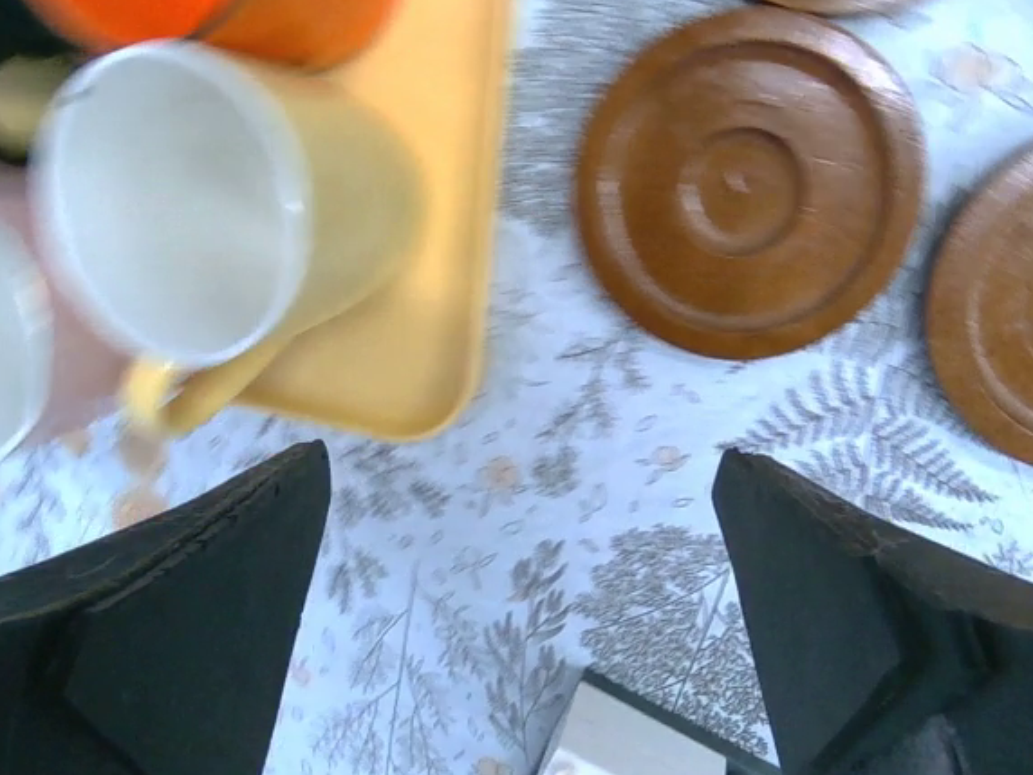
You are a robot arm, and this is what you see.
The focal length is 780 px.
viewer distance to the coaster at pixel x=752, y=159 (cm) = 24.7
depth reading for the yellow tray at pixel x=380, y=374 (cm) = 30.8
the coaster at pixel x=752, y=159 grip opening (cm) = 10.8
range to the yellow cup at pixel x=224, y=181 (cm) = 26.1
